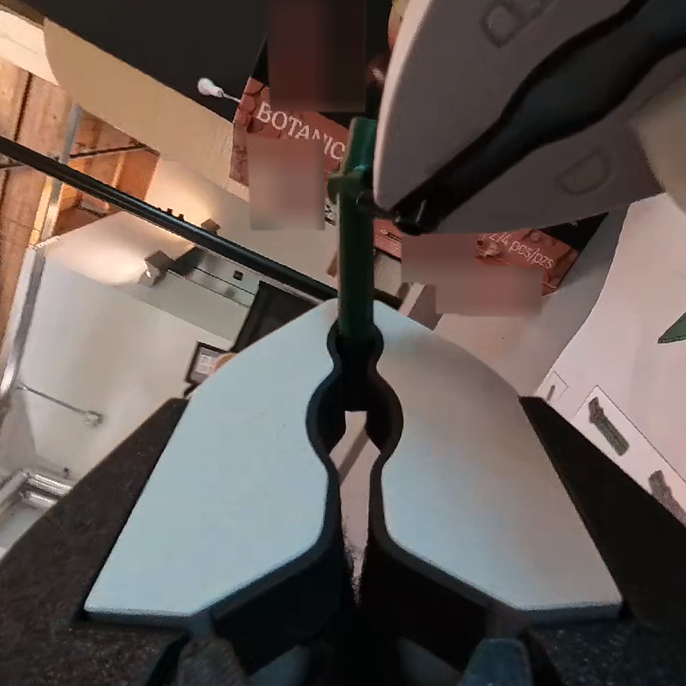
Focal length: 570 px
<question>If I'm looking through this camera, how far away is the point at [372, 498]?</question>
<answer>7.7 cm</answer>
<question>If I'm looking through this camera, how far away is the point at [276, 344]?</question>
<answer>11.0 cm</answer>
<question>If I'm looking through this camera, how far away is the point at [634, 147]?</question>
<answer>8.4 cm</answer>
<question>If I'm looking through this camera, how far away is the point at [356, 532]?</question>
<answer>45.4 cm</answer>
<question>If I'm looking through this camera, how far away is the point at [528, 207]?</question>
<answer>9.5 cm</answer>
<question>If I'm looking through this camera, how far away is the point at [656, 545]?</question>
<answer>7.0 cm</answer>
